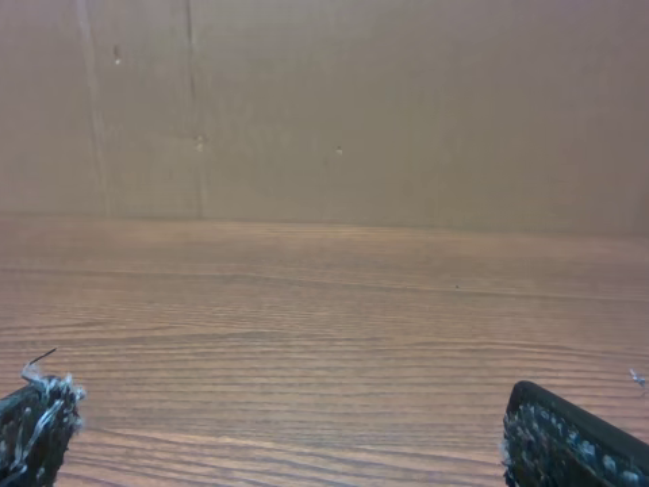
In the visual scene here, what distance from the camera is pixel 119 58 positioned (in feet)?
1.796

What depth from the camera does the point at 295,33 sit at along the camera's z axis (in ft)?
1.753

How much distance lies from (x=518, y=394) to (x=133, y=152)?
610mm

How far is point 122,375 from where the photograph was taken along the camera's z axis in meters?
0.348

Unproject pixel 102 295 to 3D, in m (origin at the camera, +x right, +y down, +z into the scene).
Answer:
(-0.236, 0.055, 0.449)

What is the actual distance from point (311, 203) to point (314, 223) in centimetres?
3.1

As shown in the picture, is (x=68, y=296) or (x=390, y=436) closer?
(x=390, y=436)

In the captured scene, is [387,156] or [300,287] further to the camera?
[387,156]

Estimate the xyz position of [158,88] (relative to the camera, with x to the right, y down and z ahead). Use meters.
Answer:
(-0.218, -0.204, 0.562)

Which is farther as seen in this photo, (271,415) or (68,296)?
(68,296)

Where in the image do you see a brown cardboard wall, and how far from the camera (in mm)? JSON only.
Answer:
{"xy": [407, 108], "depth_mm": 570}

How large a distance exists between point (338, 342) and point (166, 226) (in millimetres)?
338

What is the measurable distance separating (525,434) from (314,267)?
17.11 inches

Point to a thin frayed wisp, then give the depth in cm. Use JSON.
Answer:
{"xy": [33, 363], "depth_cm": 35.3}

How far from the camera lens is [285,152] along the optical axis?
595mm

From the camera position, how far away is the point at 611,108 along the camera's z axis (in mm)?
567

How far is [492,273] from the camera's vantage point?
0.526 m

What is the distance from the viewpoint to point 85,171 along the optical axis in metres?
0.608

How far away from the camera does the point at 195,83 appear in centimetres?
55.9
